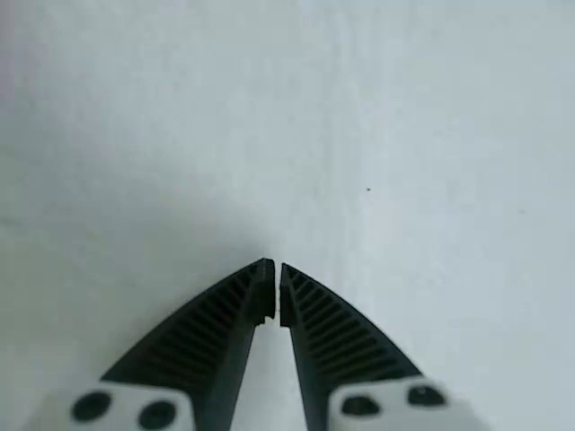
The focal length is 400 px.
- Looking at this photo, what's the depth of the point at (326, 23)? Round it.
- ~5 in
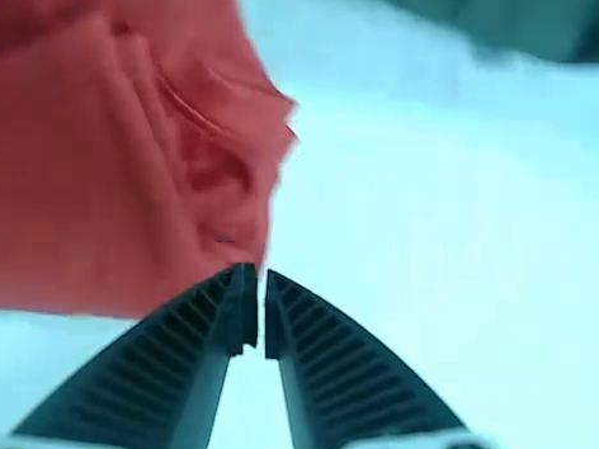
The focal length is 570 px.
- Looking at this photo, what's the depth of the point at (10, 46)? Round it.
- ~6 in
